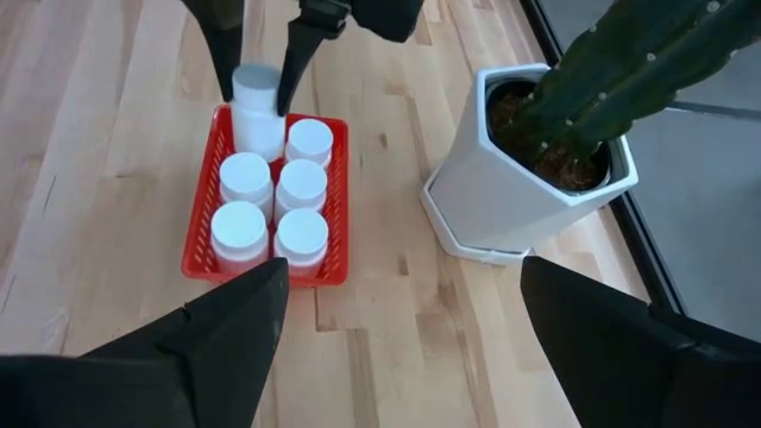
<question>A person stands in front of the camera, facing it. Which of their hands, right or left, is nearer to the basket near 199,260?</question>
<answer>Right</answer>
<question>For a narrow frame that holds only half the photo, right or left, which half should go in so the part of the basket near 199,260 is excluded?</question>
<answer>Right</answer>
